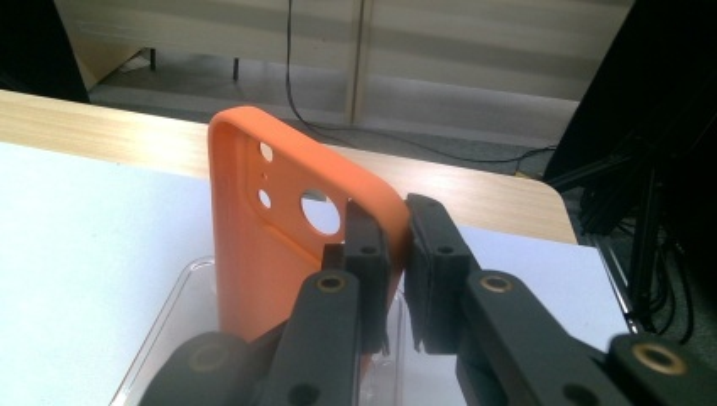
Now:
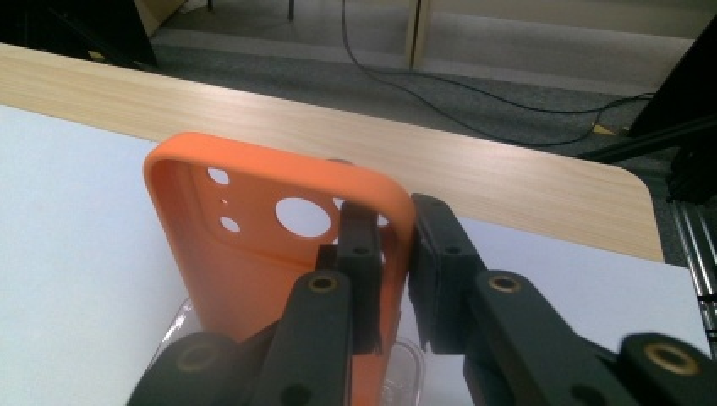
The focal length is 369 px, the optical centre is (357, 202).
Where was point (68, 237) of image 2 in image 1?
[35, 250]
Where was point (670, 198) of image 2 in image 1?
[583, 232]
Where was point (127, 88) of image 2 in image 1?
[90, 121]
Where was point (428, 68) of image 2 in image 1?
[367, 124]
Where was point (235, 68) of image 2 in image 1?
hidden
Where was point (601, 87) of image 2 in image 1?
[516, 140]
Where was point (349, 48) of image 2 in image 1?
[293, 106]
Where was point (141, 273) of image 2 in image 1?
[118, 278]
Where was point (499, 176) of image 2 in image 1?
[444, 190]
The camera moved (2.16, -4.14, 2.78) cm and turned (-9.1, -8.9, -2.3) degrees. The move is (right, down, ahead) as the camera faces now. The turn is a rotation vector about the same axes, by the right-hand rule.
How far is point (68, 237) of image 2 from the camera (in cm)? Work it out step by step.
Match in image 1: (35, 250)
Lens distortion: small
Without the rotation = (35, 250) rotated by (9.1, 8.9, 2.3) degrees = (125, 179)
Shift in y = 179 − 237 = -58 px
Pixels from centre = 179 − 202 = -23 px
Depth = (focal length × move down − pixels from centre × move ahead) / shift = (369 × (-4.14) − (-23) × 2.78) / (-58) = (-1527.66 − (-63.94)) / (-58) = -1463.72 / (-58) = 25.2 cm
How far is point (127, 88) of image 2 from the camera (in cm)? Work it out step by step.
Match in image 1: (90, 121)
Lens distortion: small
Without the rotation = (90, 121) rotated by (9.1, 8.9, 2.3) degrees = (163, 58)
Shift in x = 163 − 127 = 36 px
Pixels from centre = 163 − 357 = -194 px
Depth = (focal length × move right − pixels from centre × move ahead) / shift = (369 × 2.16 − (-194) × 2.78) / 36 = (797.04 − (-539.32)) / 36 = 1336.36 / 36 = 37.1 cm
